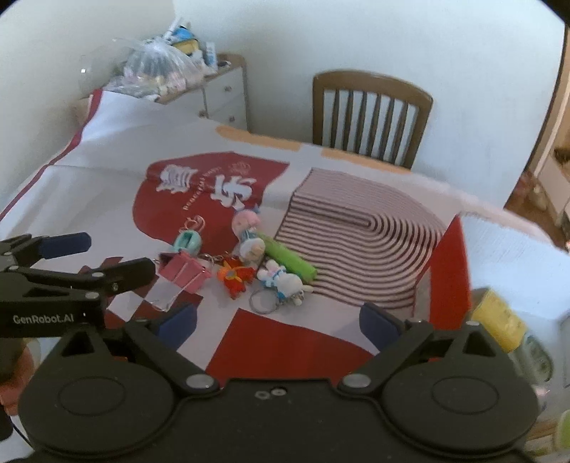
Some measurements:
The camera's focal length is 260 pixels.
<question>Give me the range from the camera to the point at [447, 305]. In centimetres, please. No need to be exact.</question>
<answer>17cm</answer>
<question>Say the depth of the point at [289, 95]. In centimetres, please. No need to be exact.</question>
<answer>101cm</answer>
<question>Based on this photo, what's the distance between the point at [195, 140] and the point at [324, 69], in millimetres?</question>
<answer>698mm</answer>
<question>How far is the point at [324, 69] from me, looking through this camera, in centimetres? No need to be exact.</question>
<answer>87cm</answer>
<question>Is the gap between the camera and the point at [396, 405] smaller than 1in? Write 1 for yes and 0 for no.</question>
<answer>0</answer>
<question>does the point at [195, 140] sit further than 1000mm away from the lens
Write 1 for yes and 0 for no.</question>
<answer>0</answer>
